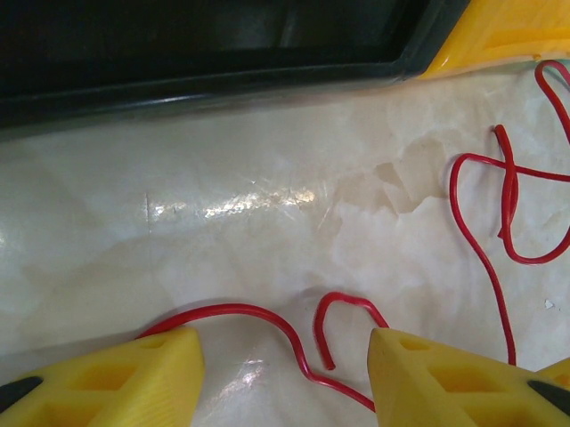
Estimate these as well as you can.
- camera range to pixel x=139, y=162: 86 mm
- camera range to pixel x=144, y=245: 87 mm
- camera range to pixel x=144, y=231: 87 mm
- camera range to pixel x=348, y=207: 119 mm
